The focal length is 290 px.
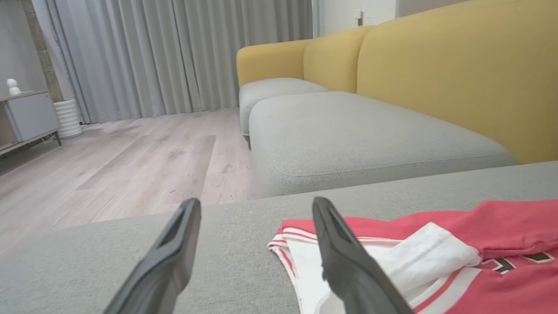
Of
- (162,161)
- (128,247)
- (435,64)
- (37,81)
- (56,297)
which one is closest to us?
(56,297)

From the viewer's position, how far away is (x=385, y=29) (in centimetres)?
133.0

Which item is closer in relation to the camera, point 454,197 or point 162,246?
point 162,246

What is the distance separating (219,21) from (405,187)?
3.402 metres

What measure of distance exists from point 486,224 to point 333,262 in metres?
0.265

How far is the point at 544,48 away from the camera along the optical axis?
63.0 centimetres

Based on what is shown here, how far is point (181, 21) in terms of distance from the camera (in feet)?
10.675

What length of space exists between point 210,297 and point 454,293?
186mm

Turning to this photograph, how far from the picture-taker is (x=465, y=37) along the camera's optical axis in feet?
2.793

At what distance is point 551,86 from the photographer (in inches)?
24.45

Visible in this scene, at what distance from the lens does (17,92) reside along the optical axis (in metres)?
2.218

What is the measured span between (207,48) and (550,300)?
360.6 centimetres

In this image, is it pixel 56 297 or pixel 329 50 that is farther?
pixel 329 50

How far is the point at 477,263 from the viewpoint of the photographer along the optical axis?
8.50 inches

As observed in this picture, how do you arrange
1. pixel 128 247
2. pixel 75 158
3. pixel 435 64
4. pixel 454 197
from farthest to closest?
pixel 75 158, pixel 435 64, pixel 454 197, pixel 128 247

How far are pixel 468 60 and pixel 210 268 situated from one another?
35.30 inches

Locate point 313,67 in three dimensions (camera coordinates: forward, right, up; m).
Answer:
(2.374, 0.265, 0.705)

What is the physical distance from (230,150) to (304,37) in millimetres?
2182

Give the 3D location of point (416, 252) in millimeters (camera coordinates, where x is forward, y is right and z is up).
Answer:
(217, 103, -72)

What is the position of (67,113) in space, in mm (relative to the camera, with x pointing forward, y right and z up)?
(2646, -2059, 435)

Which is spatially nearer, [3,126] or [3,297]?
[3,297]

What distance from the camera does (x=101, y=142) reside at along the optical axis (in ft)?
7.960

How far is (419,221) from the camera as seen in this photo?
0.288 meters
